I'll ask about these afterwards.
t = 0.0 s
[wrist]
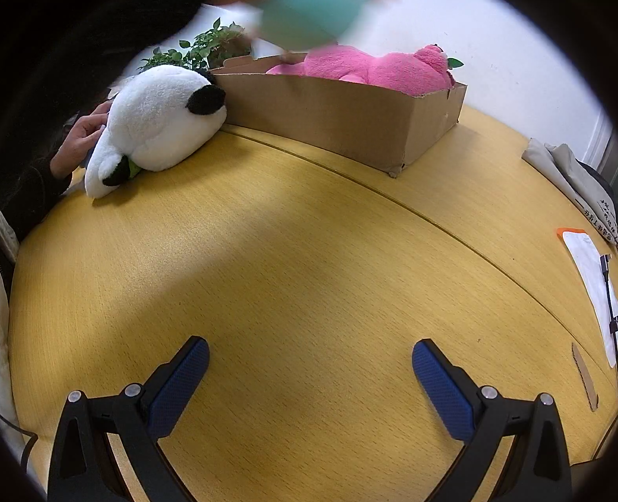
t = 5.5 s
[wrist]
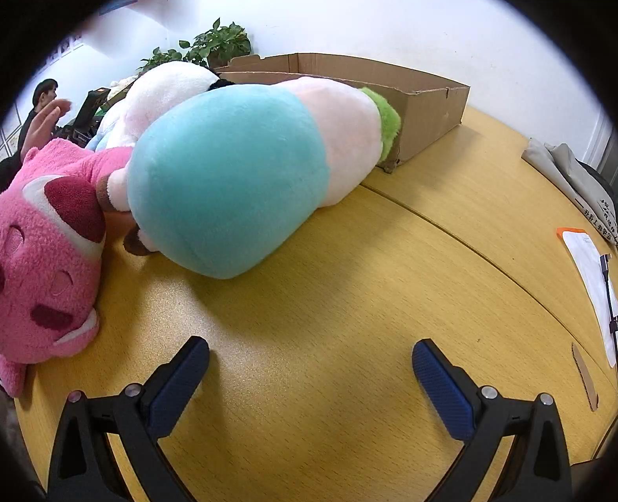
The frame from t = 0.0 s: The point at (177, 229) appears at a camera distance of 17.1 cm.
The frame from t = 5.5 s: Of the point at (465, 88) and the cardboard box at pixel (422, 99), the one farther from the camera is the point at (465, 88).
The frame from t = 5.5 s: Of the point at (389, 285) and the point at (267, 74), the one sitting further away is the point at (267, 74).
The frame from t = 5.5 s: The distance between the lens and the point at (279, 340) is 11.6 cm.
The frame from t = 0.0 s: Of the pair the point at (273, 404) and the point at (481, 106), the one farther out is the point at (481, 106).
